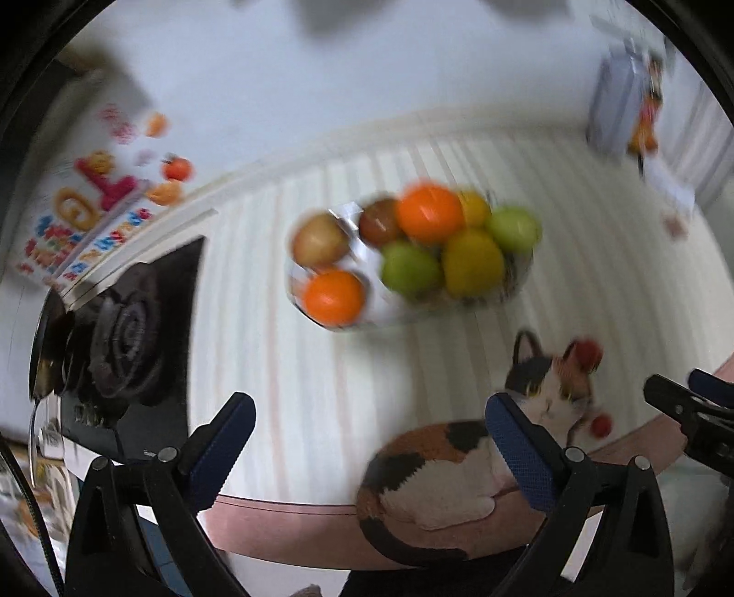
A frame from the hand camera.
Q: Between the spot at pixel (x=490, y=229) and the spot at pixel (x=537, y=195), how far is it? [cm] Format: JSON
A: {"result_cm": 16.2}
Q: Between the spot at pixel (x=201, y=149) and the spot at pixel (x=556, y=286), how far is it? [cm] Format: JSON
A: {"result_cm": 55.0}
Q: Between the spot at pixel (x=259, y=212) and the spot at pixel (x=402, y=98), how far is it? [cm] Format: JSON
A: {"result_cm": 29.1}
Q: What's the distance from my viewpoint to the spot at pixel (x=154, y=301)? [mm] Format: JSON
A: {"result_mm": 346}
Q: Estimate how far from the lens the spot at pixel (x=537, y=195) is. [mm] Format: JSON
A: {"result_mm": 325}
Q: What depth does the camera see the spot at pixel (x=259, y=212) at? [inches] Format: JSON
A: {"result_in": 16.5}
